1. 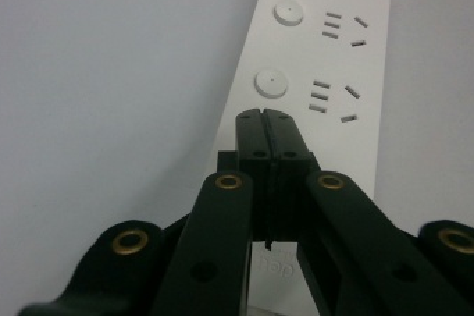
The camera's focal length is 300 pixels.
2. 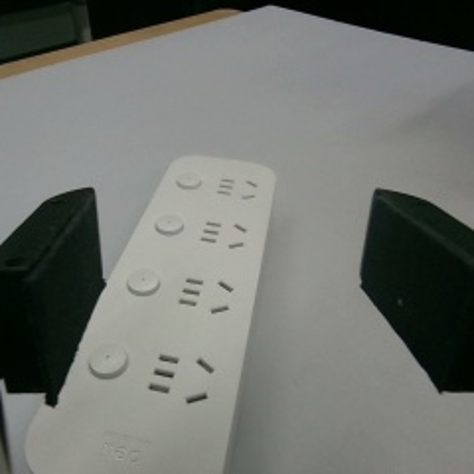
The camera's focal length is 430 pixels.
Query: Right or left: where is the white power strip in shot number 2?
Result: Left
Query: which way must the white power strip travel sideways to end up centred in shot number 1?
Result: Left
